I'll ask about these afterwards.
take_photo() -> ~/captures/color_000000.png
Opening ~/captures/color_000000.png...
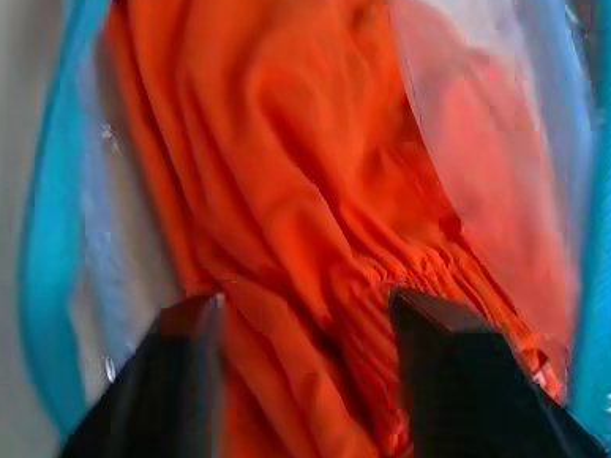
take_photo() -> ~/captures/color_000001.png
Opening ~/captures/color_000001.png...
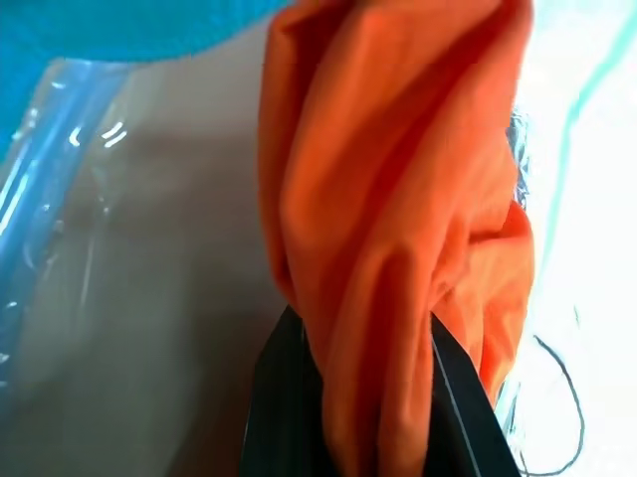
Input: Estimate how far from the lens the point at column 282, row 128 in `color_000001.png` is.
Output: About 6.6 centimeters.
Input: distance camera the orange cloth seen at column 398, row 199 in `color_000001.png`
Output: About 6.0 centimeters.
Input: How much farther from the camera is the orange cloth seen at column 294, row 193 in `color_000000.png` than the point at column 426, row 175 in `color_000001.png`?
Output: 7.1 centimeters.
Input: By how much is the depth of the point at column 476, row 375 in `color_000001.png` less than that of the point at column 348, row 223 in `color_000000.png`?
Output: 6.8 centimeters.
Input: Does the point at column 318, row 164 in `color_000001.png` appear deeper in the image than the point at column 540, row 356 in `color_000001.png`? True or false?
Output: False.
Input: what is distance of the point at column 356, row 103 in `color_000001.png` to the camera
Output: About 6.2 centimeters.
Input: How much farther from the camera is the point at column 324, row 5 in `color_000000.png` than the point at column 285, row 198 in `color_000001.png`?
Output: 9.8 centimeters.
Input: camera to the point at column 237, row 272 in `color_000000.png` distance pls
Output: About 12.8 centimeters.
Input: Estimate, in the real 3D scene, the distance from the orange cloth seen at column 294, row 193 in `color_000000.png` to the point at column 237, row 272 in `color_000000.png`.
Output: About 2.0 centimeters.
